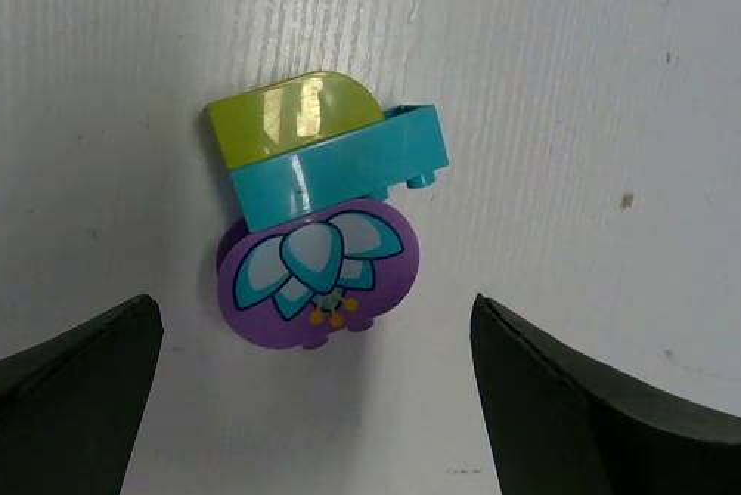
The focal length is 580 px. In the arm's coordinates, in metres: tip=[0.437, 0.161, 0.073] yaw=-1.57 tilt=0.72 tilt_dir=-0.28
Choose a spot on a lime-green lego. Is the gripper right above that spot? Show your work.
Lime-green lego: at (267, 121)
Where the gripper would land: (296, 283)
Error right in the picture: about -0.008 m
Error up in the picture: about 0.047 m
Picture right, in the arm's axes = (cos(yaw), sin(yaw)) = (cos(-1.57), sin(-1.57)) = (0.001, -1.000)
Picture up, in the arm's axes = (-sin(yaw), cos(yaw)) = (1.000, 0.001)
Move = error right * picture right + error up * picture up = -0.008 * (0.001, -1.000) + 0.047 * (1.000, 0.001) = (0.047, 0.008) m
Goal = tip + move = (0.437, 0.161) + (0.047, 0.008) = (0.484, 0.169) m
Distance to move = sqrt(0.047^2 + 0.008^2) = 0.048 m
Lined up (within 0.02 m)? 0.048 >= 0.02, so no
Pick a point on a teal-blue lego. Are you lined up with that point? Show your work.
Teal-blue lego: at (402, 148)
Where the gripper would land: (296, 283)
Error right in the picture: about 0.032 m
Error up in the picture: about 0.040 m
Picture right, in the arm's axes = (cos(yaw), sin(yaw)) = (cos(-1.57), sin(-1.57)) = (0.001, -1.000)
Picture up, in the arm's axes = (-sin(yaw), cos(yaw)) = (1.000, 0.001)
Move = error right * picture right + error up * picture up = 0.032 * (0.001, -1.000) + 0.040 * (1.000, 0.001) = (0.040, -0.032) m
Goal = tip + move = (0.437, 0.161) + (0.040, -0.032) = (0.477, 0.129) m
Distance to move = sqrt(0.040^2 + (-0.032)^2) = 0.051 m
Lined up (within 0.02 m)? 0.051 >= 0.02, so no
